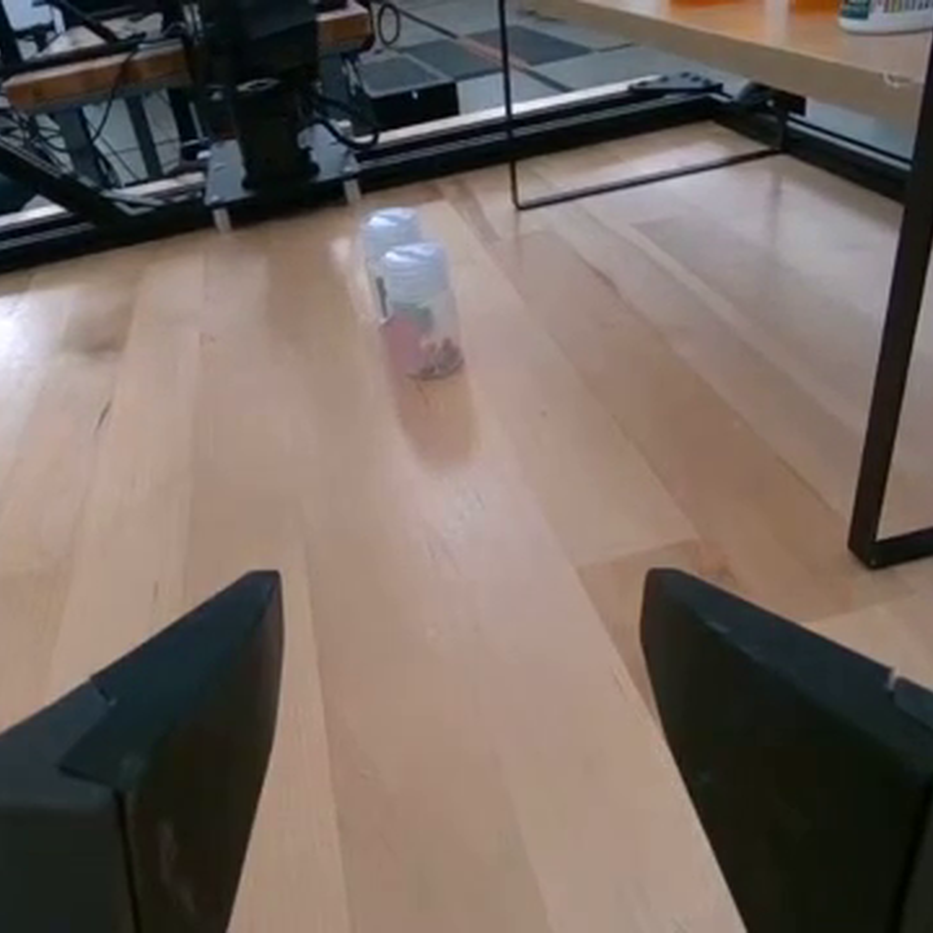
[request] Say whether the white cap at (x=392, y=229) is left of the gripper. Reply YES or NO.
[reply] YES.
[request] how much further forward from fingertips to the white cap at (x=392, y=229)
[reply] 14.1 in.
